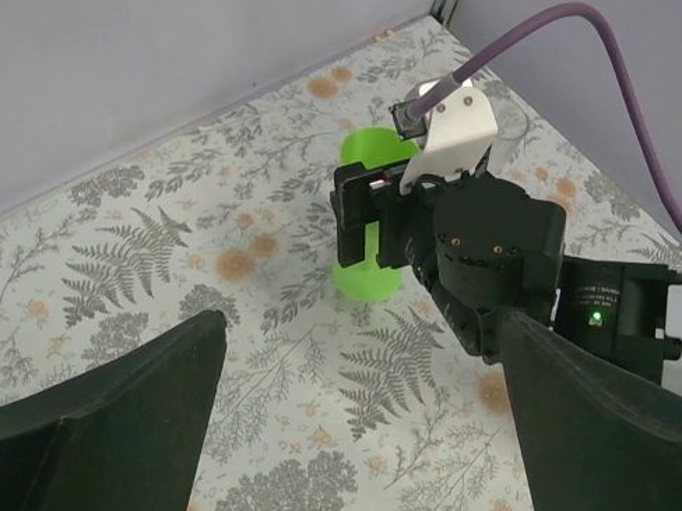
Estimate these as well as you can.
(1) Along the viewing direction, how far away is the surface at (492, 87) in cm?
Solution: Around 80.4 centimetres
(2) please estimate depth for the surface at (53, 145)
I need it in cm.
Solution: Around 57.0 centimetres
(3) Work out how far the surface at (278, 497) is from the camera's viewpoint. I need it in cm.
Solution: Around 50.0 centimetres
